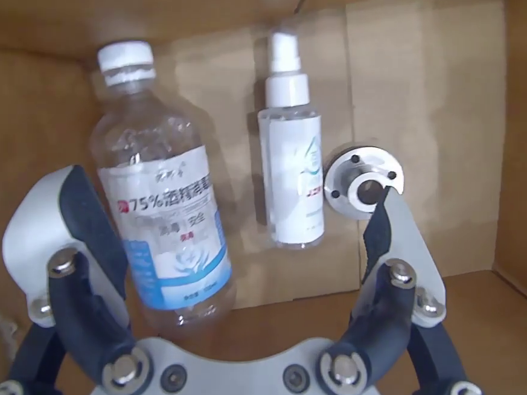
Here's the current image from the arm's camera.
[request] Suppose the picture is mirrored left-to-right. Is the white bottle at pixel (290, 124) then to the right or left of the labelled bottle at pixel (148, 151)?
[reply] left
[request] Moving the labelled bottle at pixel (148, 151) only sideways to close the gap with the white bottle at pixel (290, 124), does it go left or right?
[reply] right
